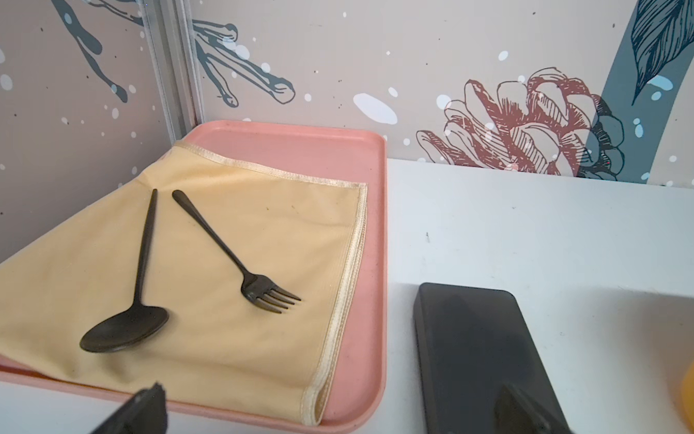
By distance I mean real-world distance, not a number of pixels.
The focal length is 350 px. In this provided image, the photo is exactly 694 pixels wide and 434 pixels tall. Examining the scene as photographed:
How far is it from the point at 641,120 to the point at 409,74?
0.295 m

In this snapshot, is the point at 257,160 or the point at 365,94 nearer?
the point at 257,160

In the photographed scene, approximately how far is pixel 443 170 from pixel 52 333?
40.1 cm

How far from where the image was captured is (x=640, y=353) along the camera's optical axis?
0.825 feet

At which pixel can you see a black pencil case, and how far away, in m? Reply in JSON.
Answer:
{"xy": [468, 346], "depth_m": 0.219}

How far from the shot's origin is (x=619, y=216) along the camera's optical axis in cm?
38.2

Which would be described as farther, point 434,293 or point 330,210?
point 330,210

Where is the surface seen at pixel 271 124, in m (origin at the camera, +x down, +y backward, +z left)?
(-0.127, -0.500, 0.112)

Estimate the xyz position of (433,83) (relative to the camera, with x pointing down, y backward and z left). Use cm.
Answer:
(-16.4, -45.6, -11.2)

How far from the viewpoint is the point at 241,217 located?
33.5cm

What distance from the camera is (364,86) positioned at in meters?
0.466

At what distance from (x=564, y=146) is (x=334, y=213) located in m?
0.337

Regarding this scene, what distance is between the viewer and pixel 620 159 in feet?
1.553

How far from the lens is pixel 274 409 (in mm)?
181

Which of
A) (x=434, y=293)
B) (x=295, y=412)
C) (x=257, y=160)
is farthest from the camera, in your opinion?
(x=257, y=160)

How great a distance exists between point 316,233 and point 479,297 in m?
0.146

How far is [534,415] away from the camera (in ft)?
0.273

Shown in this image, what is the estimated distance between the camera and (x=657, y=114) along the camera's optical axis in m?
0.448
